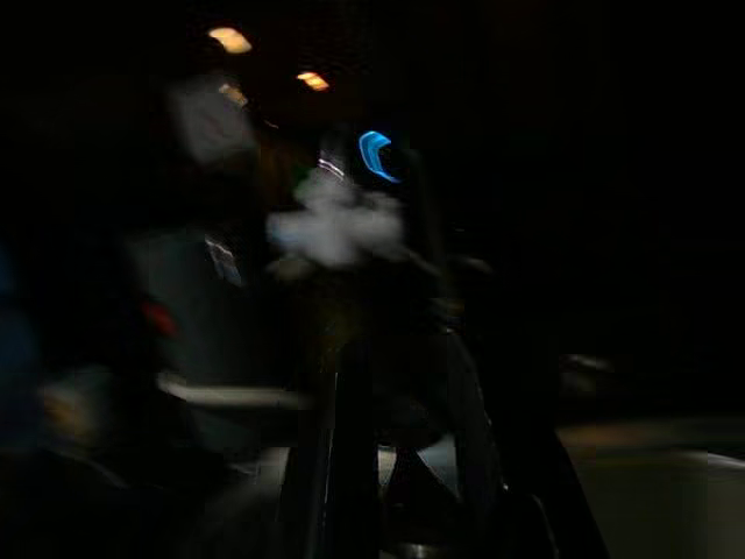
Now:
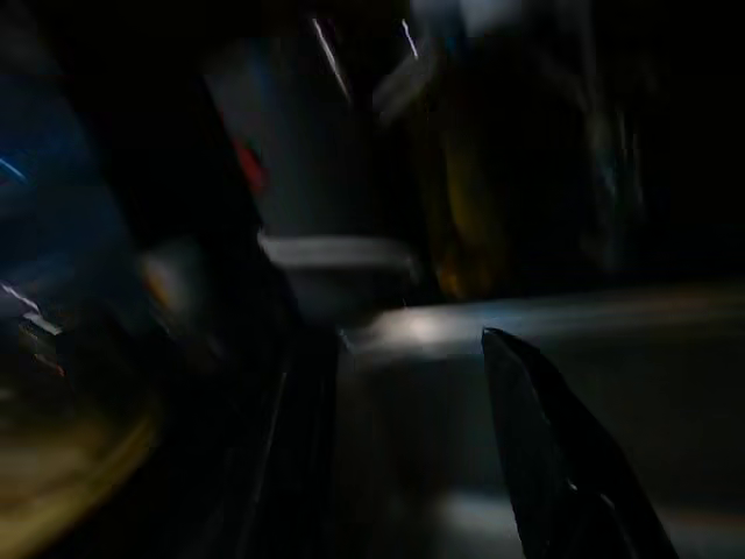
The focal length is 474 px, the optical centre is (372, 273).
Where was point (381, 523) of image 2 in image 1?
out of view
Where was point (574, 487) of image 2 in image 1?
on the gripper
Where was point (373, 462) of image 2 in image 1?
out of view
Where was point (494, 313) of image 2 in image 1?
hidden
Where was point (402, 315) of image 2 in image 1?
hidden
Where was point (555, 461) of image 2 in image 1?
on the gripper
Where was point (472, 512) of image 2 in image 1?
out of view
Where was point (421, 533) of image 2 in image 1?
out of view
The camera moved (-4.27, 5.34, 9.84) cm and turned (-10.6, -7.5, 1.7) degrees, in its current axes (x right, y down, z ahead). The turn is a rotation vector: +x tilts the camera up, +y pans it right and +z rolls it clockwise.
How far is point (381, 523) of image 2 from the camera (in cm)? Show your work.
Same point in image 1: out of view, so can't triangulate
Estimated depth ≈ 40.8 cm
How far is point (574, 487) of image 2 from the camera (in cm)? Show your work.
Same point in image 1: it moves with the camera, so can't triangulate
Estimated depth ≈ 6.5 cm
